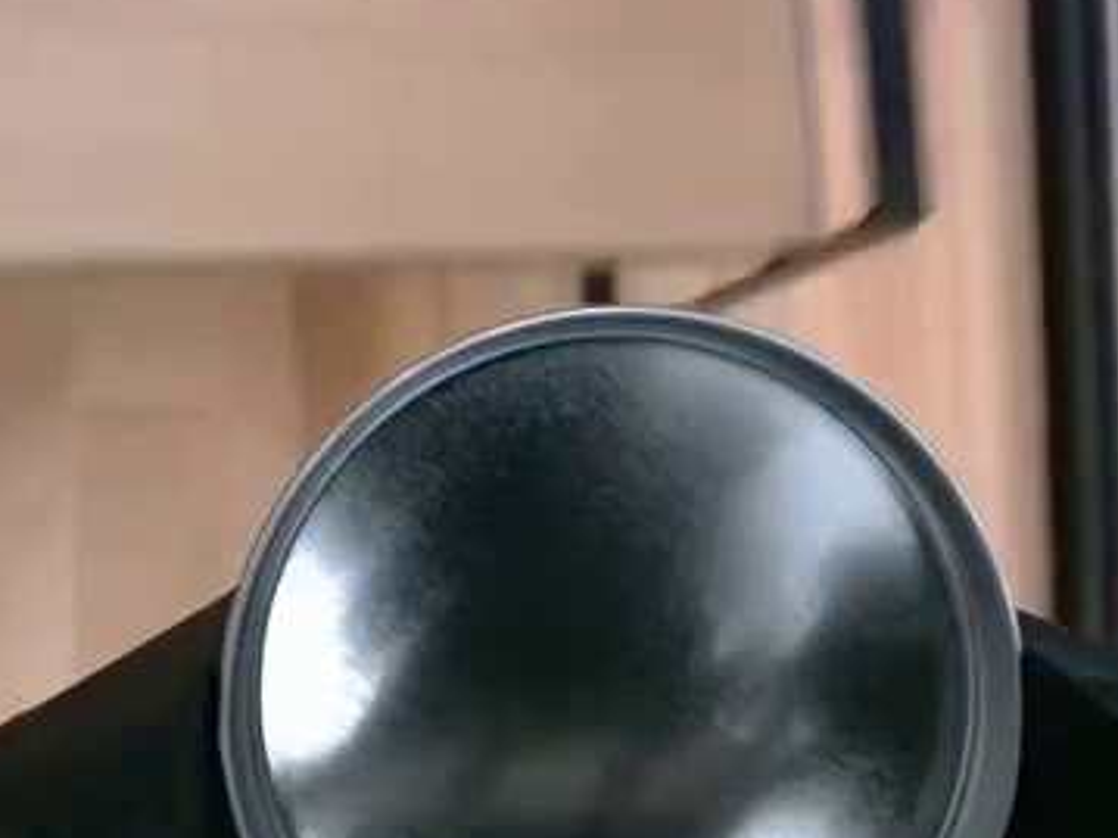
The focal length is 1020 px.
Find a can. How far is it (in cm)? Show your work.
Location: (621, 658)
Endpoints: (225, 655), (1016, 650)
Size in pixels = sqrt((1016 - 225)^2 + (655 - 650)^2) = 791 px
Physical size ≈ 6.8 cm
Distance from the camera = focal length * physical size / size in pixels = 1020 * 6.8 / 791 = 8.8 cm
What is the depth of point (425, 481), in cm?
8.9
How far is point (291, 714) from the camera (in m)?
0.086
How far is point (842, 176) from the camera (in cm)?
20.5
